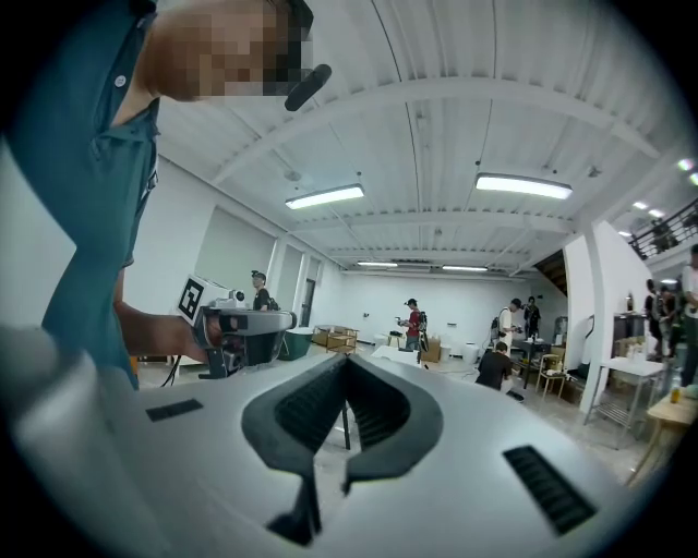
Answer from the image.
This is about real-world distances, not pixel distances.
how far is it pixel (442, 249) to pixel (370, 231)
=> 186.5 cm
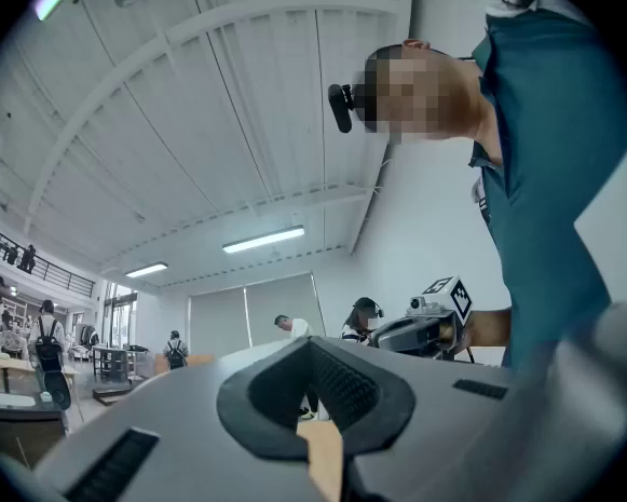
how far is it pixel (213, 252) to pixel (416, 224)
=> 323.6 cm
